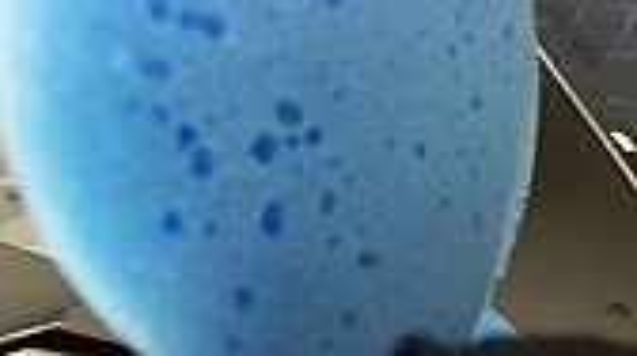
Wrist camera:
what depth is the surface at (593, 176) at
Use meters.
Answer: Maybe 0.204 m.
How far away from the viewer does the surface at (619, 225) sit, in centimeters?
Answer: Around 20.6 cm.
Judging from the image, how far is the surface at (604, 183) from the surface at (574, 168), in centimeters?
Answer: 2.0 cm or so.
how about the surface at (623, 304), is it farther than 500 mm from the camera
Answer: Nope.
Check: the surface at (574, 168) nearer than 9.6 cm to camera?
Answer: Nope.
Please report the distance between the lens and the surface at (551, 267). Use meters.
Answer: Looks like 0.230 m.
